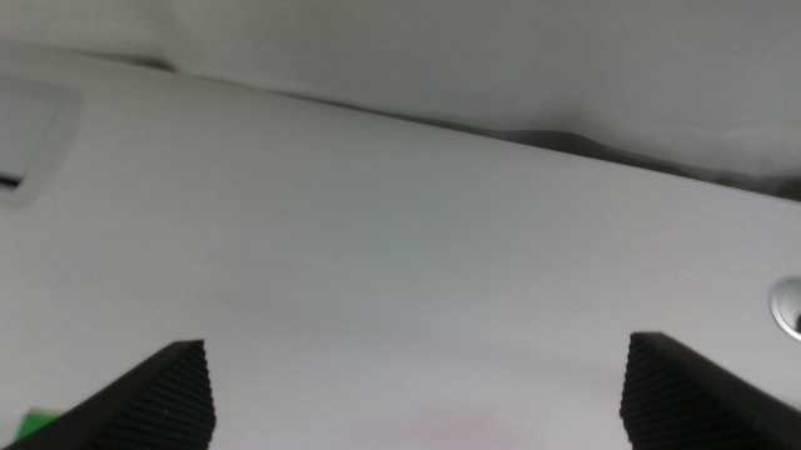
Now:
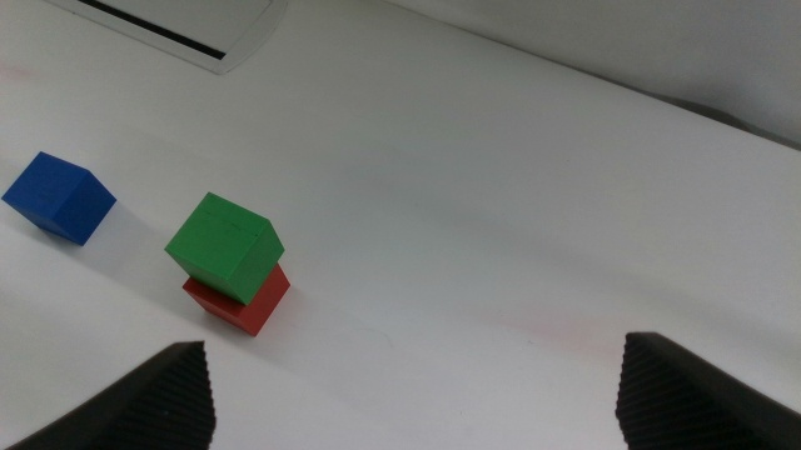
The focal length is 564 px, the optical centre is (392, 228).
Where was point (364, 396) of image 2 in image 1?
out of view
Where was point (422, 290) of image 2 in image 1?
[307, 423]
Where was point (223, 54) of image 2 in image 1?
[18, 181]
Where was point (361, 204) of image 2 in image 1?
[220, 336]
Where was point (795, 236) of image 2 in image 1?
[660, 264]
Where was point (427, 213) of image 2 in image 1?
[295, 327]
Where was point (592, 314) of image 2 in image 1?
[484, 401]
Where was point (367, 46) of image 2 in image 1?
[189, 136]
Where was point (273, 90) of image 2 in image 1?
[89, 216]
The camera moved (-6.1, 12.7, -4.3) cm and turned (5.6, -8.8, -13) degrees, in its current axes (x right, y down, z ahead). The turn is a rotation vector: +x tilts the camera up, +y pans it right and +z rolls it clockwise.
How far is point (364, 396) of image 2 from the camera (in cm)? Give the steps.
Match in image 1: out of view, so can't triangulate
Estimated depth ≈ 42.7 cm
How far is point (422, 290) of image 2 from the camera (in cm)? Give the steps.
Match in image 1: (307, 423)
Lens distortion: small
Without the rotation = (307, 423) rotated by (-5.6, 8.8, 13) degrees = (343, 467)
Disparity in y = 467 - 290 = 177 px
Pixels from centre = 467 - 228 = 239 px
Depth = (focal length * move down - pixels from centre * move ahead) / disparity = (564 * 12.7 - 239 * (-4.3)) / 177 = (7162.8 - (-1027.7)) / 177 = 8190.5 / 177 = 46.3 cm
